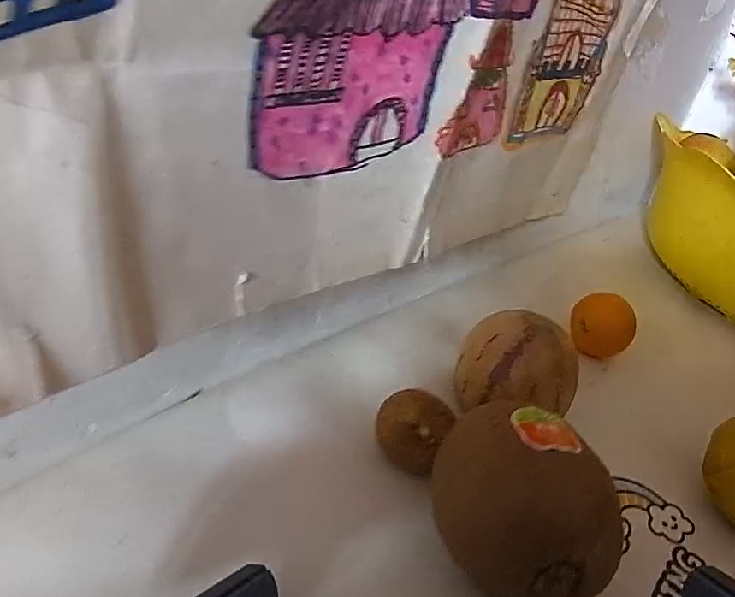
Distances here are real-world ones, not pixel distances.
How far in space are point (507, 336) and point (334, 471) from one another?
0.266 ft

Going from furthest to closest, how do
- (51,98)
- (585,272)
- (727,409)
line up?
(585,272) → (727,409) → (51,98)

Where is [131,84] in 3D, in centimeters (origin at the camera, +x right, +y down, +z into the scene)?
(-5.5, -5.0, 13.3)

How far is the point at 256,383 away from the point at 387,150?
9.1cm

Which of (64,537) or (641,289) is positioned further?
(641,289)

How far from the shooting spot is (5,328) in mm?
118

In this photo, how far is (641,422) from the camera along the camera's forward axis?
265 millimetres

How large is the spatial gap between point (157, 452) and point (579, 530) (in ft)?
0.406

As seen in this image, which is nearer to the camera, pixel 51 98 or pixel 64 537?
pixel 51 98

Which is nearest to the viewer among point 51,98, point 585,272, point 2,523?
point 51,98

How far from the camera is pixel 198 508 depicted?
0.553 feet

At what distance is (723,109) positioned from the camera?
0.460 metres

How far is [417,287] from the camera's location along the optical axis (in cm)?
28.7

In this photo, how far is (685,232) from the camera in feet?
1.283

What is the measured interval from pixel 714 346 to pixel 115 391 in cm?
34.2

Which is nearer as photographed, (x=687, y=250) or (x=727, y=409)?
(x=727, y=409)

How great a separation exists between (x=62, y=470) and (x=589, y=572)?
15.0cm

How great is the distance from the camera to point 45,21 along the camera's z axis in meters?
0.109

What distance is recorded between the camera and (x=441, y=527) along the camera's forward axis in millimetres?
156

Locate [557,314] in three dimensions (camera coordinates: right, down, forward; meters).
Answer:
(0.101, 0.007, 0.328)

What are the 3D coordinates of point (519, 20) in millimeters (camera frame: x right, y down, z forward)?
(54, -111, 228)

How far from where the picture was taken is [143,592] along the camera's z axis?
14.2 centimetres

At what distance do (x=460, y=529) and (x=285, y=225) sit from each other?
0.101 metres
